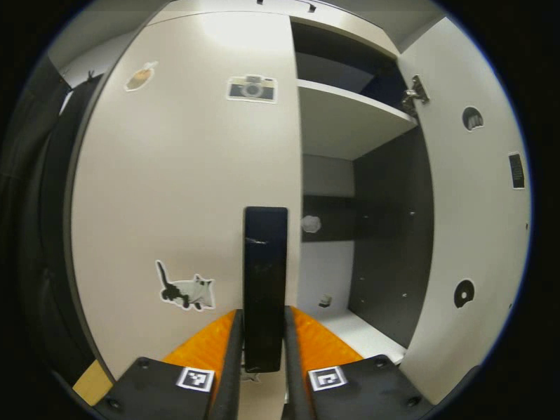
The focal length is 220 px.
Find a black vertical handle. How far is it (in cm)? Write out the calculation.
Location: (265, 219)
Opposite edges: (243, 289), (285, 290)
Size in the image = √((285 - 243)² + (290 - 289)²) = 42 px
Physical size ≈ 2.7 cm
Distance from the camera = focal length · physical size / size in the image = 220 · 2.7 / 42 = 14.1 cm
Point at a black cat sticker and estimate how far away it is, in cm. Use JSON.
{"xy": [184, 293], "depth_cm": 17.8}
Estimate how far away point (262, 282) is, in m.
0.136
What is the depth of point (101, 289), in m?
0.174
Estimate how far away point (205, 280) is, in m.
0.178
